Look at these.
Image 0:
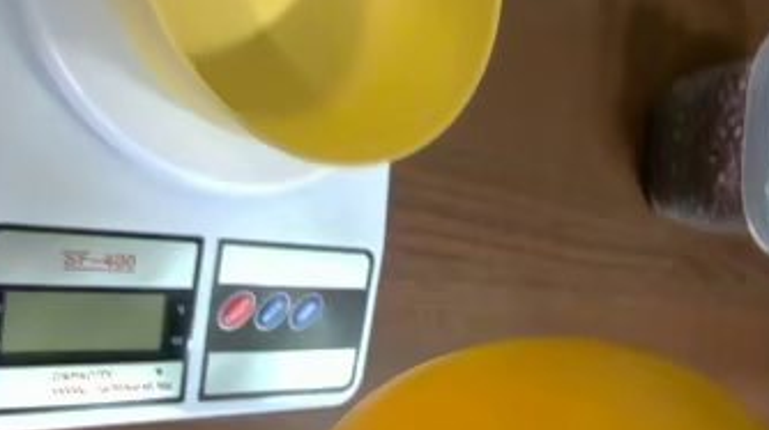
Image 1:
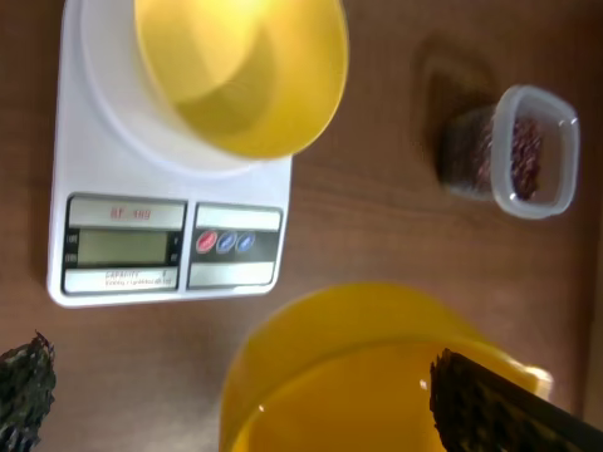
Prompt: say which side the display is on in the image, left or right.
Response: left

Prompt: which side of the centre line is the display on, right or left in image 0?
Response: left

